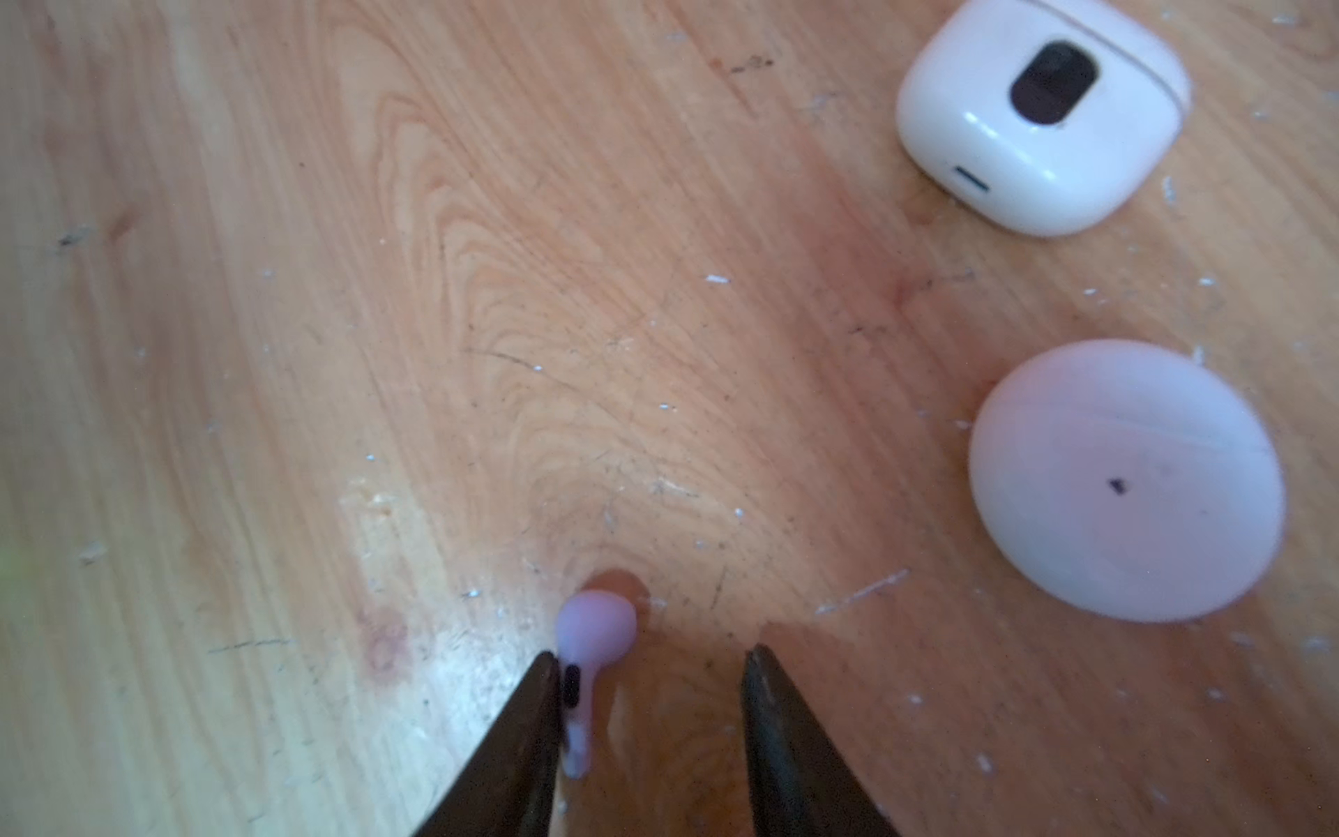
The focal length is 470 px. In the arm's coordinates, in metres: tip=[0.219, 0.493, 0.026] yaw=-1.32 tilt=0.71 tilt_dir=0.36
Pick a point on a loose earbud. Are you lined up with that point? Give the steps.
Loose earbud: at (595, 626)
Spot straight below the gripper: (651, 663)
Offset right in the image ≈ -0.012 m
Offset up in the image ≈ 0.007 m
Image right, in the arm's axes = (cos(yaw), sin(yaw)) = (cos(-1.32), sin(-1.32)) = (0.248, -0.969)
Image up, in the arm's axes = (-sin(yaw), cos(yaw)) = (0.969, 0.248)
Move = offset right · image right + offset up · image up = -0.012 · (0.248, -0.969) + 0.007 · (0.969, 0.248) = (0.004, 0.013) m
New position = tip + move = (0.219, 0.493) + (0.004, 0.013) = (0.223, 0.506) m
Length of the move = √(0.004² + 0.013²) = 0.014 m
Lined up (within 0.02 m)? 0.014 < 0.02, so yes
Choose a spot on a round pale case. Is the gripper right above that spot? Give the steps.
Round pale case: at (1127, 478)
Spot straight below the gripper: (651, 663)
Offset right in the image ≈ 0.086 m
Offset up in the image ≈ 0.034 m
Image right, in the arm's axes = (cos(yaw), sin(yaw)) = (cos(-1.32), sin(-1.32)) = (0.248, -0.969)
Image up, in the arm's axes = (-sin(yaw), cos(yaw)) = (0.969, 0.248)
Move = offset right · image right + offset up · image up = 0.086 · (0.248, -0.969) + 0.034 · (0.969, 0.248) = (0.054, -0.075) m
New position = tip + move = (0.219, 0.493) + (0.054, -0.075) = (0.273, 0.418) m
Length of the move = √(0.054² + (-0.075)²) = 0.092 m
Lined up (within 0.02 m)? 0.092 ≥ 0.02, so no
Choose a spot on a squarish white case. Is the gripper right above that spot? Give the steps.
Squarish white case: at (1043, 116)
Spot straight below the gripper: (651, 663)
Offset right in the image ≈ 0.082 m
Offset up in the image ≈ 0.102 m
Image right, in the arm's axes = (cos(yaw), sin(yaw)) = (cos(-1.32), sin(-1.32)) = (0.248, -0.969)
Image up, in the arm's axes = (-sin(yaw), cos(yaw)) = (0.969, 0.248)
Move = offset right · image right + offset up · image up = 0.082 · (0.248, -0.969) + 0.102 · (0.969, 0.248) = (0.119, -0.054) m
New position = tip + move = (0.219, 0.493) + (0.119, -0.054) = (0.338, 0.439) m
Length of the move = √(0.119² + (-0.054)²) = 0.131 m
Lined up (within 0.02 m)? 0.131 ≥ 0.02, so no
